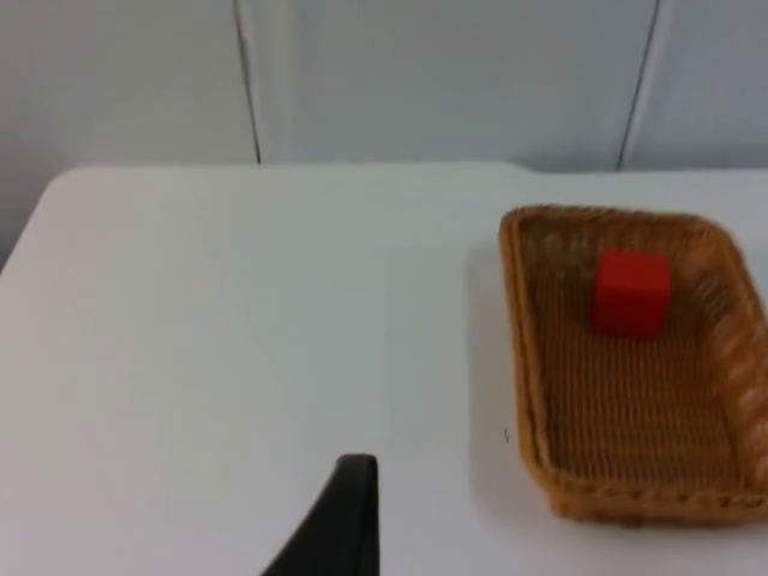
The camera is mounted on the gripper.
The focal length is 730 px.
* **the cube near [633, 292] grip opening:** 5.3 cm
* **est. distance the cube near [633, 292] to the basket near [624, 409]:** 8.9 cm
